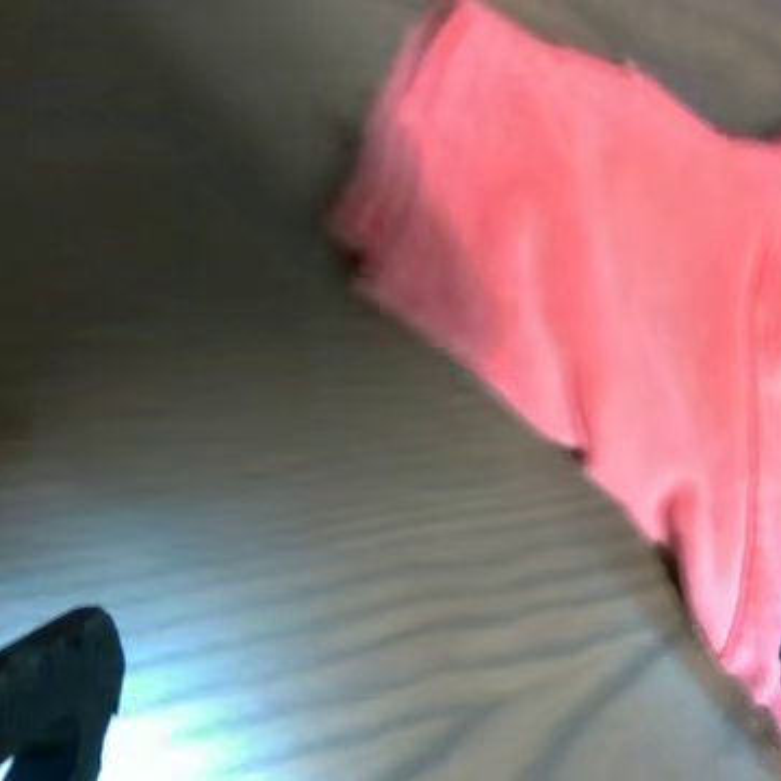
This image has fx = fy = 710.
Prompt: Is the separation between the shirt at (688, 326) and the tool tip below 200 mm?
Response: yep

